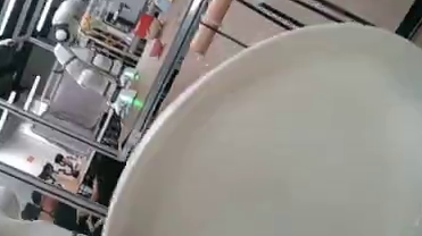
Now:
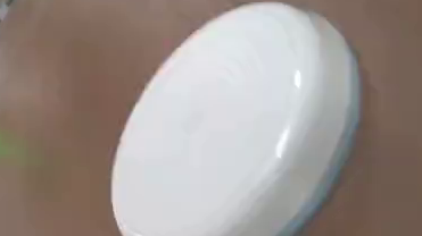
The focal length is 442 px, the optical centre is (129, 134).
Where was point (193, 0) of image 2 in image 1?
out of view
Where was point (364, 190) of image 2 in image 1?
out of view
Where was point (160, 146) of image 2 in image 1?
out of view
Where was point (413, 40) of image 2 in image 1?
out of view
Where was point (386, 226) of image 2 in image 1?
out of view
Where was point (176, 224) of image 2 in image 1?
out of view
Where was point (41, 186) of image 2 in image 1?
out of view
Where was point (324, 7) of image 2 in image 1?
out of view
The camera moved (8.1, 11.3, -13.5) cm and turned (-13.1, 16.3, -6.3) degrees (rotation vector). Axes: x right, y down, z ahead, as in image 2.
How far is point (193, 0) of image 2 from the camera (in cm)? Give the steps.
Same point in image 1: out of view, so can't triangulate
Depth by eye ≈ 40.6 cm
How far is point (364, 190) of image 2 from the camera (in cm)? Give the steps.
Same point in image 1: out of view, so can't triangulate
Depth by eye ≈ 18.6 cm
